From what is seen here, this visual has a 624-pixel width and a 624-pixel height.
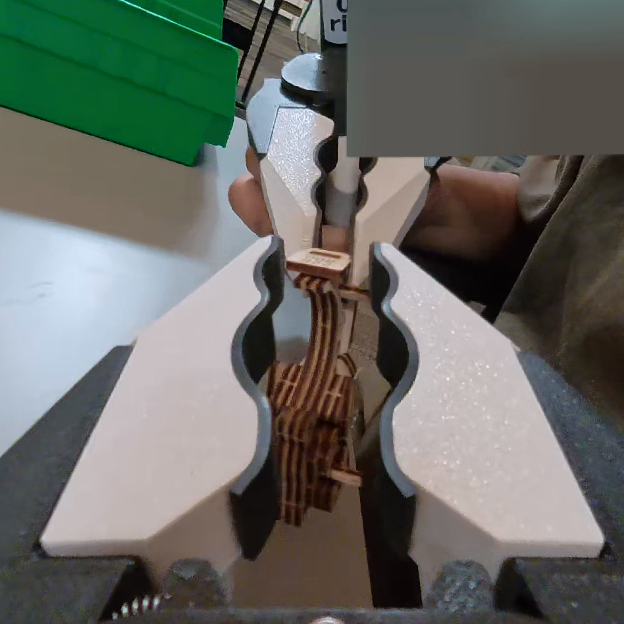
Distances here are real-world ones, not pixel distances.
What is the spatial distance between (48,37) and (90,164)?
0.277ft

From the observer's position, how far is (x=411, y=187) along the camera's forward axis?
0.186m

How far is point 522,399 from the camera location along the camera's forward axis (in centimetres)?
8.3

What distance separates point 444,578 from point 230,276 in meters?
0.073

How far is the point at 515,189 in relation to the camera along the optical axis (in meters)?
0.369

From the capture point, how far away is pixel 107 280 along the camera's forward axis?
0.935 feet

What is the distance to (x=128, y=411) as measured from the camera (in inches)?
3.28

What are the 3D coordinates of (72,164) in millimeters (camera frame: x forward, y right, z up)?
(363, -160, 101)

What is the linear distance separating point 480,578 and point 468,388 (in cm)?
3.1

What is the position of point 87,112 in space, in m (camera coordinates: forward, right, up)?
(0.393, -0.163, 0.148)

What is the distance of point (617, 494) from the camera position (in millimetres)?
68

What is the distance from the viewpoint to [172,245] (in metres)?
0.335

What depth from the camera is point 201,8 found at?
1.737ft

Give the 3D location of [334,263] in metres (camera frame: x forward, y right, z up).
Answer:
(0.149, 0.007, 0.014)

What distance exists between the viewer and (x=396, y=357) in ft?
0.337

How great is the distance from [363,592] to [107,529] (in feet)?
0.542
